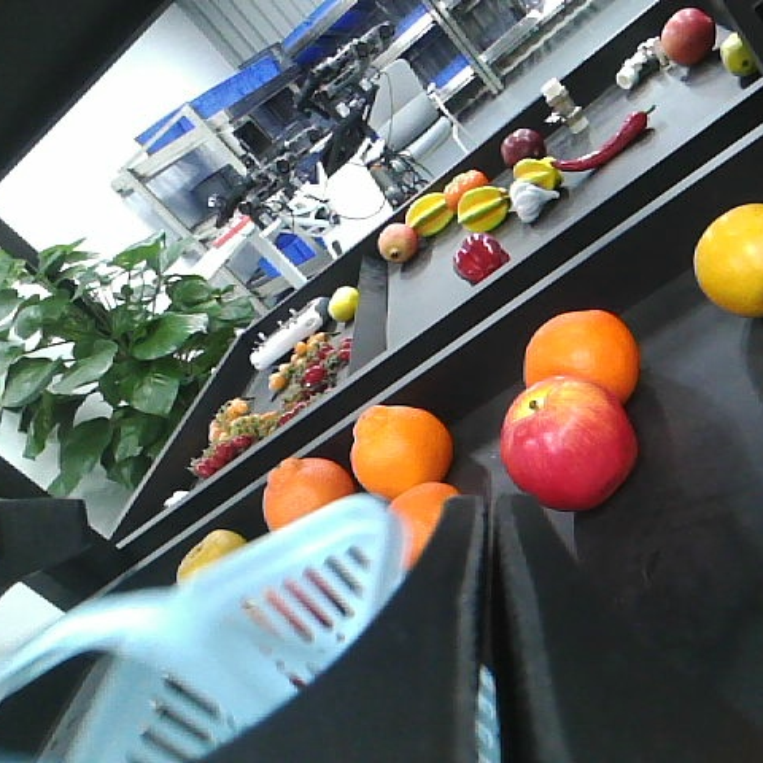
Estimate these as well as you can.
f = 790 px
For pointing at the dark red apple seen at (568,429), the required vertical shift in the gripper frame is down.
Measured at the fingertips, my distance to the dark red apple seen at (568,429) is 41.1 centimeters.
